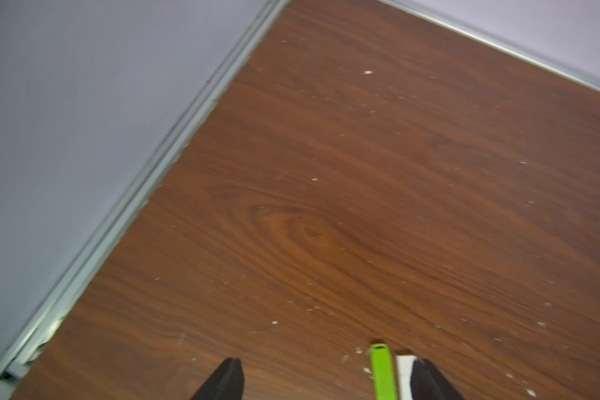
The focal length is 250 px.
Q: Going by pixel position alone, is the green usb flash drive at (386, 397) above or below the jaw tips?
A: below
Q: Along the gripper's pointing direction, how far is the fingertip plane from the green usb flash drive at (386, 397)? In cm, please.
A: 7.5 centimeters
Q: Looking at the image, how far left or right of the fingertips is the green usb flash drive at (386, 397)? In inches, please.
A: 2.2 inches to the right
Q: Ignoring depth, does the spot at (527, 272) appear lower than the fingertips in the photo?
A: no
